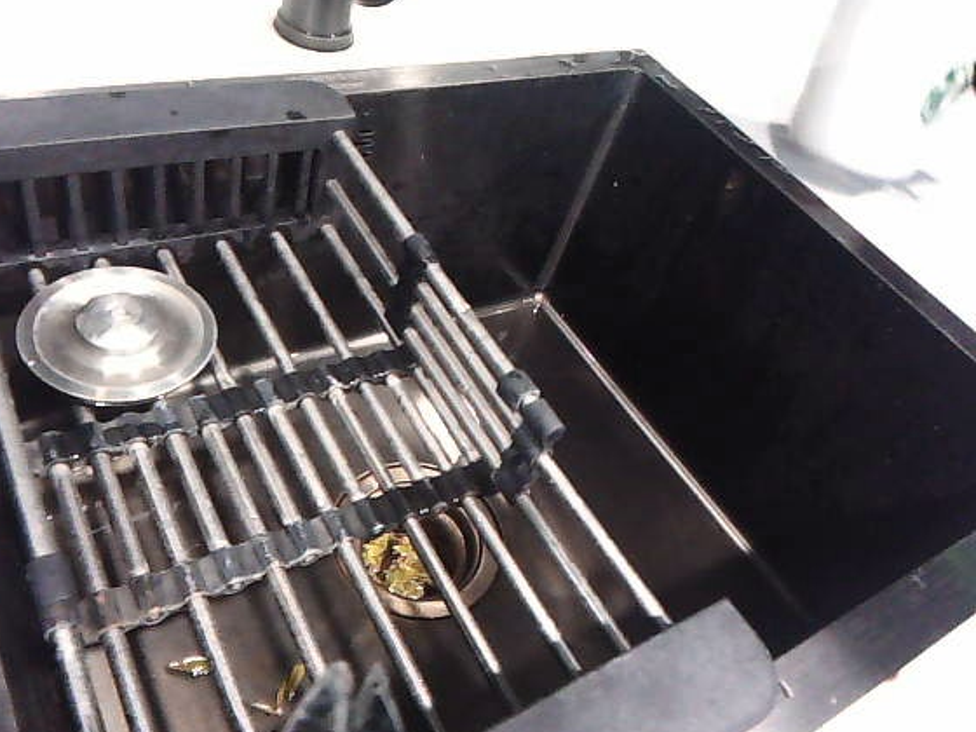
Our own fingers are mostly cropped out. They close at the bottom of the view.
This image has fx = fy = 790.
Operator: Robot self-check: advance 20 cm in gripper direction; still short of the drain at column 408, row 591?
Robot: yes
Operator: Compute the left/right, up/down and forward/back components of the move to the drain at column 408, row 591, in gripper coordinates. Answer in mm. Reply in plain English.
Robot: In the end effector's own frame, reaching the drain at column 408, row 591 takes a move of 9 mm left, 273 mm down and 304 mm forward.
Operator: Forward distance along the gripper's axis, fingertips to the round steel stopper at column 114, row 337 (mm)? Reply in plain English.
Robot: For the fingertips to be even with the round steel stopper at column 114, row 337, the arm must advance 260 mm.
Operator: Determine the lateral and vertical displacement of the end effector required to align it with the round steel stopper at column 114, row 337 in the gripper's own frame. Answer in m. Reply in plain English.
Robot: To center the round steel stopper at column 114, row 337 on the tool axis, the gripper moves 0.139 m left and 0.077 m down.
